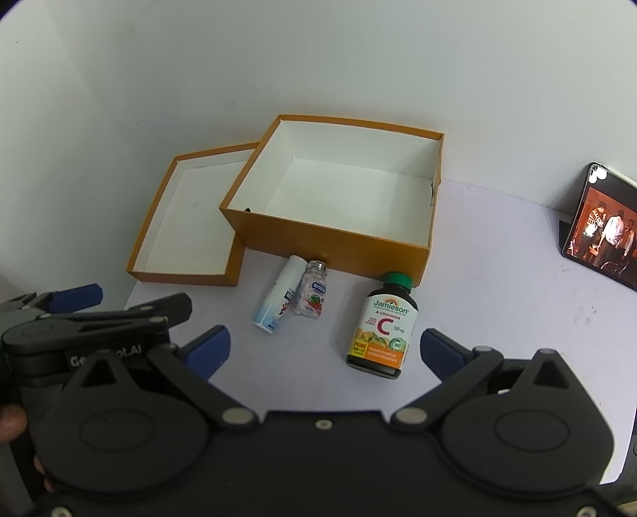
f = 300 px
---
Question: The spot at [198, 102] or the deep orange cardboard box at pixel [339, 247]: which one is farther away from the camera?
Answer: spot at [198, 102]

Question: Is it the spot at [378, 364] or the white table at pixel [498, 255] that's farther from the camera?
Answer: white table at pixel [498, 255]

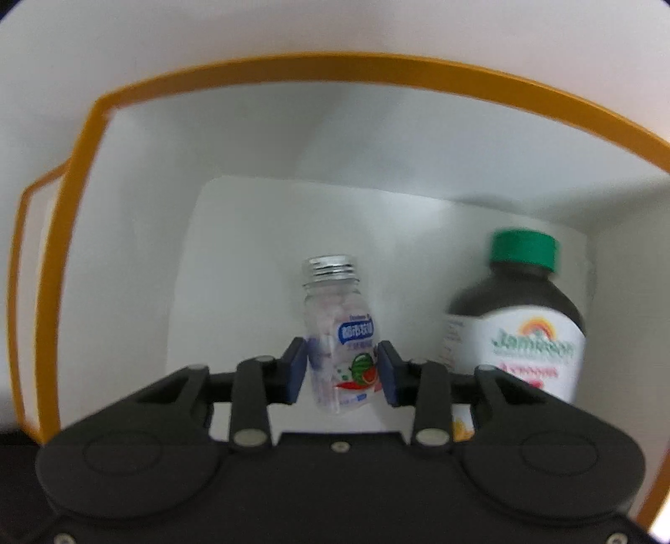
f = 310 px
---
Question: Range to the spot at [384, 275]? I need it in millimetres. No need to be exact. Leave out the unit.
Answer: 214

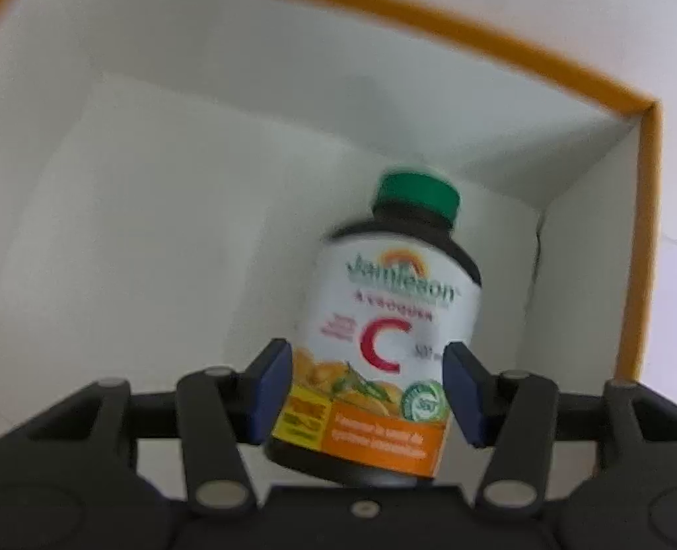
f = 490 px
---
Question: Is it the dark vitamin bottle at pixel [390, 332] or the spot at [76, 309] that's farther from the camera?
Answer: spot at [76, 309]

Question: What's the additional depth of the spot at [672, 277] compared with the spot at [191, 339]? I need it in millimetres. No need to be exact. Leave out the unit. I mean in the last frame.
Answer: 39

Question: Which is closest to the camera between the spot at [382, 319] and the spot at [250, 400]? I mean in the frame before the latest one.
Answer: spot at [250, 400]

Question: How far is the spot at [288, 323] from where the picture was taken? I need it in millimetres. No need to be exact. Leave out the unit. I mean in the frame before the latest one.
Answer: 219

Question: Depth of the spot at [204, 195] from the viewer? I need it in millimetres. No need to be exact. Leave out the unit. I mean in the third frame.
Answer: 257

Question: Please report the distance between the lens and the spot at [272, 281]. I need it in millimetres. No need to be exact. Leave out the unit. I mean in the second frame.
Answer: 223

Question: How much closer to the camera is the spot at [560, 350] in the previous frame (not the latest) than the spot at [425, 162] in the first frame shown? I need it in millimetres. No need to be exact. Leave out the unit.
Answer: 430

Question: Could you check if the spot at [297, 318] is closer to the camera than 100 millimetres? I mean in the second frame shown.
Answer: no

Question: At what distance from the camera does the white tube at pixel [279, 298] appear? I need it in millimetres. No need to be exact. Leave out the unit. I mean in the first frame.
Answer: 477

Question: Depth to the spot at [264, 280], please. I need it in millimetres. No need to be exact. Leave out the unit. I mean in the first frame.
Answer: 531

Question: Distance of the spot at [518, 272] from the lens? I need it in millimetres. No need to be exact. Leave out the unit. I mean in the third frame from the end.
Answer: 458

